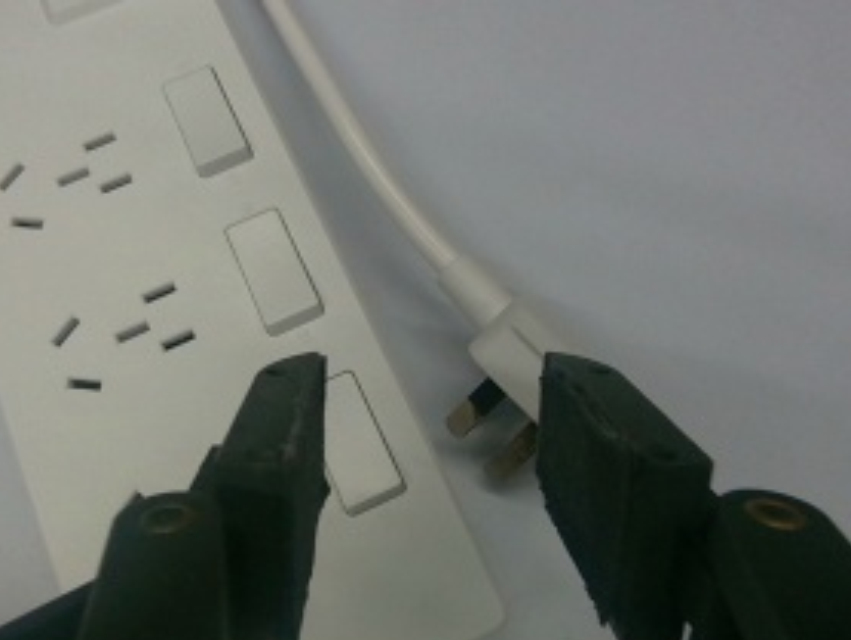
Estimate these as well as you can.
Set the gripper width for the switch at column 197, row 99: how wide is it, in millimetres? 14 mm
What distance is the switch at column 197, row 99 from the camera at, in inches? 6.5 in
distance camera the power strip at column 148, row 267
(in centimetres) 15.7 cm
